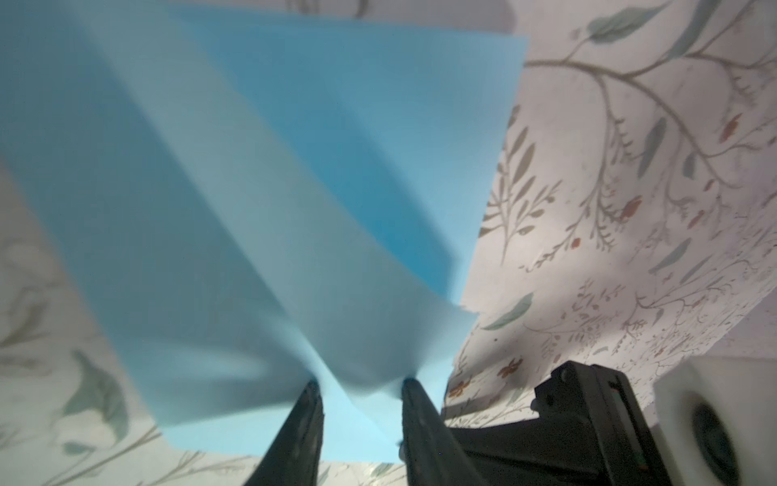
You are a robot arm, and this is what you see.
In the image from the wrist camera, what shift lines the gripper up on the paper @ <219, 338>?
1.5 inches to the left / 1.4 inches up
